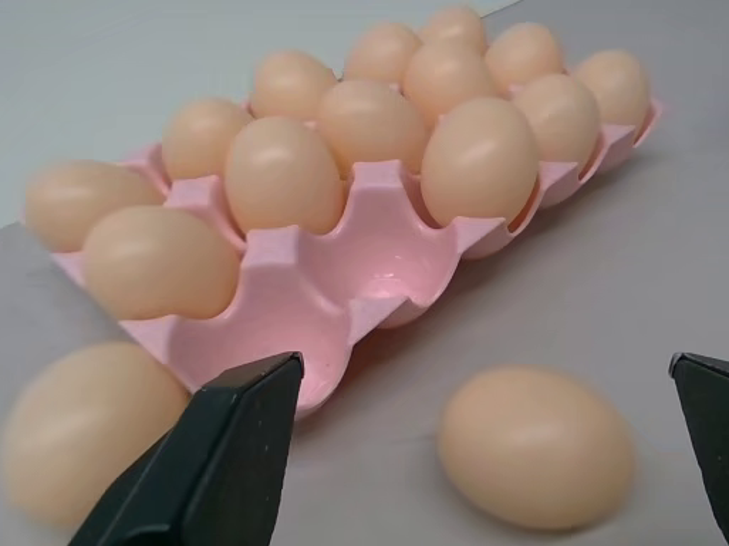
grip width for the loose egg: 4.8 cm
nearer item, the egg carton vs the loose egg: the loose egg
